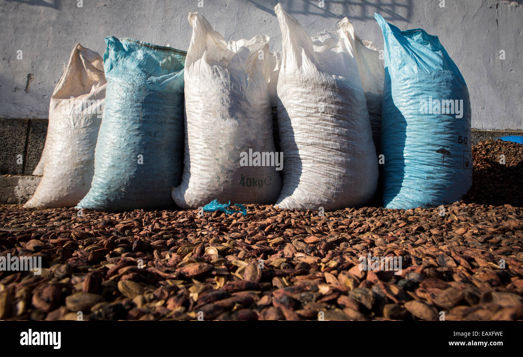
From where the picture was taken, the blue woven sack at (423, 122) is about 1.4 metres away.
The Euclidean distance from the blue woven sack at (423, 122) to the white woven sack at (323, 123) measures 0.4 metres.
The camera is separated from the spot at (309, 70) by 1.4 metres.
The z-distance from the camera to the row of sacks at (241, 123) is 1.4 metres.
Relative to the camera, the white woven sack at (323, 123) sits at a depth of 1.4 metres.
